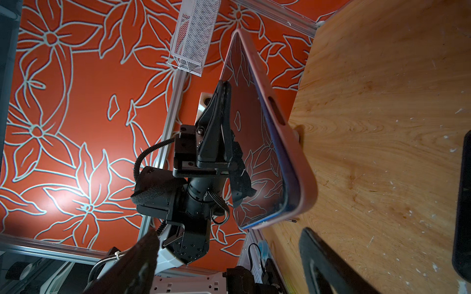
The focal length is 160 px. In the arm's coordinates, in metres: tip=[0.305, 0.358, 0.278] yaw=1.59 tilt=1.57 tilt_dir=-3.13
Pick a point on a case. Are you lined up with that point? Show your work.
Case: pixel (303, 178)
Where the gripper would land if lowered straight down: right of the image
Gap right in the image ≈ 0.047 m (measured in the arm's xy plane; from this camera angle, the point appears left of the landing spot)
Gap up in the image ≈ 0.001 m
Image right, in the arm's axes = (cos(yaw), sin(yaw)) = (cos(1.59), sin(1.59)) = (-0.019, 1.000)
Image up, in the arm's axes = (-sin(yaw), cos(yaw)) = (-1.000, -0.019)
Move = gap right × image right + gap up × image up = 0.047 × (-0.019, 1.000) + 0.001 × (-1.000, -0.019) = (-0.002, 0.047) m
Goal = tip + move = (0.305, 0.358) + (-0.002, 0.047) = (0.303, 0.405) m
Length of the move = √((-0.002)² + 0.047²) = 0.047 m
Lined up (within 0.02 m)? 0.047 ≥ 0.02, so no
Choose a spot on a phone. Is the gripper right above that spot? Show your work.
Phone: pixel (260, 153)
Where the gripper would land if lowered straight down: right of the image
Gap right in the image ≈ 0.039 m (measured in the arm's xy plane; from this camera angle, the point appears left of the landing spot)
Gap up in the image ≈ 0.031 m
Image right, in the arm's axes = (cos(yaw), sin(yaw)) = (cos(1.59), sin(1.59)) = (-0.019, 1.000)
Image up, in the arm's axes = (-sin(yaw), cos(yaw)) = (-1.000, -0.019)
Move = gap right × image right + gap up × image up = 0.039 × (-0.019, 1.000) + 0.031 × (-1.000, -0.019) = (-0.032, 0.038) m
Goal = tip + move = (0.305, 0.358) + (-0.032, 0.038) = (0.273, 0.396) m
Length of the move = √((-0.032)² + 0.038²) = 0.050 m
Lined up (within 0.02 m)? 0.050 ≥ 0.02, so no
